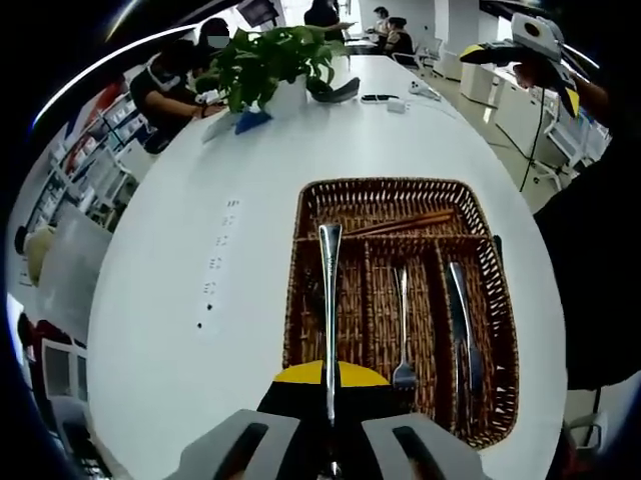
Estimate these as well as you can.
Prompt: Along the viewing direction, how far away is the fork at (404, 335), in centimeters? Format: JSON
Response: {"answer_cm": 21.8}

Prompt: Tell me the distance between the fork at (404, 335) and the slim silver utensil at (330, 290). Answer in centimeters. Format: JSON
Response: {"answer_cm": 14.6}

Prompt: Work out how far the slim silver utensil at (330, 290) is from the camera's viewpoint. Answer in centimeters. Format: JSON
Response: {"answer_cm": 11.8}

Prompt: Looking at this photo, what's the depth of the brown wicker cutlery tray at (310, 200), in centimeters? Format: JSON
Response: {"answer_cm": 30.1}

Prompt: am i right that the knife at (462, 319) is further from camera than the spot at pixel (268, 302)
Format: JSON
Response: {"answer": false}

